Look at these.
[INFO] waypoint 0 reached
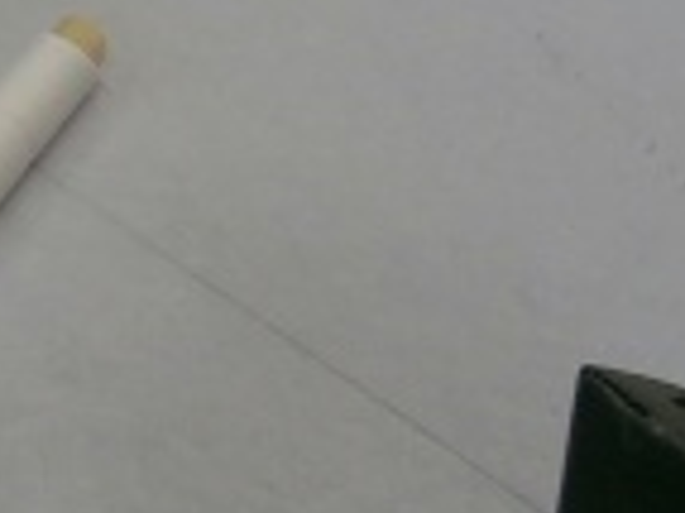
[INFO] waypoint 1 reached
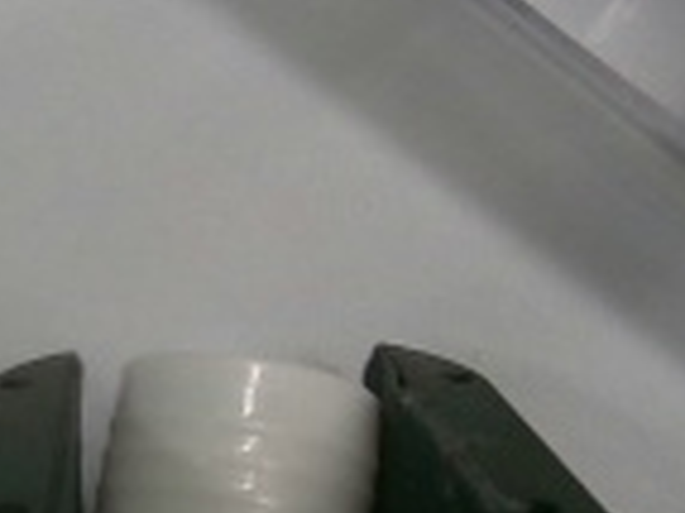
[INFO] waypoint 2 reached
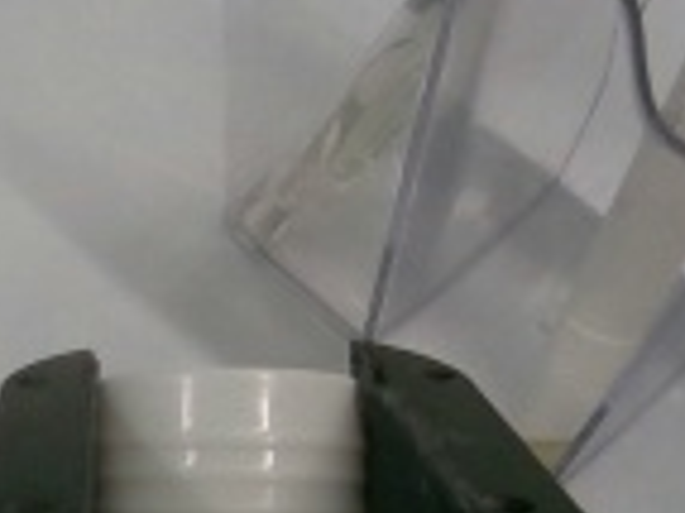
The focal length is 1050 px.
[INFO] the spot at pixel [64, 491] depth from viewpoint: 75 millimeters
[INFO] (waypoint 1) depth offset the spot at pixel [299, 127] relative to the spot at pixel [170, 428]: 45 millimeters
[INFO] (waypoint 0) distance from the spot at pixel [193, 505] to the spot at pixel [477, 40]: 112 millimeters
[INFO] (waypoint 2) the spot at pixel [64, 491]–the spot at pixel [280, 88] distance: 107 millimeters
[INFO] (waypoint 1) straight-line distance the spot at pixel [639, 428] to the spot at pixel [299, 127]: 50 millimeters
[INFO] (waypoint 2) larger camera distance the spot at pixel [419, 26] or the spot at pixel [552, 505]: The spot at pixel [419, 26]
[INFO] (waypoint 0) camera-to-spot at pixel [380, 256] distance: 169 millimeters
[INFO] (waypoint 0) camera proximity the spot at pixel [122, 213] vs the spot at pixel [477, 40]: The spot at pixel [122, 213]
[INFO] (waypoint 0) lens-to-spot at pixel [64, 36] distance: 175 millimeters
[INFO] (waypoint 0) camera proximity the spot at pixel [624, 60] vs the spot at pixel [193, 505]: The spot at pixel [193, 505]
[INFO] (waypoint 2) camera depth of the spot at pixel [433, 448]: 85 millimeters
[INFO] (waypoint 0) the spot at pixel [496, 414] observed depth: 153 millimeters
